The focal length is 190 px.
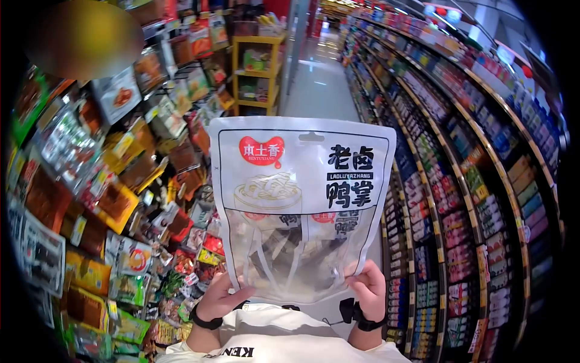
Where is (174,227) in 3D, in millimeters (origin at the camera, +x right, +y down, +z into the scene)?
(-689, 300, 933)

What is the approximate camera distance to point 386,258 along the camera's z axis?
135.6 cm

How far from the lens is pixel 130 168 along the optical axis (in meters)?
0.517

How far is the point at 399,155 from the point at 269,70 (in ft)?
4.461

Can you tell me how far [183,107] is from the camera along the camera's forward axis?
855mm

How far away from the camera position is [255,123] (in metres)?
0.162

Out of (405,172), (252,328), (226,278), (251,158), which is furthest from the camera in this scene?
(405,172)

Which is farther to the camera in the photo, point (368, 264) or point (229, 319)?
point (229, 319)

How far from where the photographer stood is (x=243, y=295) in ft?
0.729

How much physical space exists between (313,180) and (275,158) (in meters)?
0.042

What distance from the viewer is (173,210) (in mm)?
879

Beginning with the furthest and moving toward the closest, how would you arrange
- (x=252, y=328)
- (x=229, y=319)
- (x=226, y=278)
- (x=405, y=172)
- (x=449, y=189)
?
(x=405, y=172) → (x=449, y=189) → (x=229, y=319) → (x=252, y=328) → (x=226, y=278)

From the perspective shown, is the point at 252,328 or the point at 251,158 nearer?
the point at 251,158

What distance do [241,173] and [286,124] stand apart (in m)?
0.062

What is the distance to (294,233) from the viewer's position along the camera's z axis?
0.201m

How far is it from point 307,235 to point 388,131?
144mm

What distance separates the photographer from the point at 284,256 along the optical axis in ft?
0.680

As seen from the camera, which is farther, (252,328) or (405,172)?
(405,172)

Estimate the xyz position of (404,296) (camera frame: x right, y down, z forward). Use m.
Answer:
(0.852, 0.871, 0.959)

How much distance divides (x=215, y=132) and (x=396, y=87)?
215.4 cm

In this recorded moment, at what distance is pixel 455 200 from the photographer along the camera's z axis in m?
0.780

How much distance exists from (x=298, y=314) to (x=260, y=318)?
10.6 centimetres

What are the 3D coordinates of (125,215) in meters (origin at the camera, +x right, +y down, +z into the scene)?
(-0.650, 0.149, 0.511)
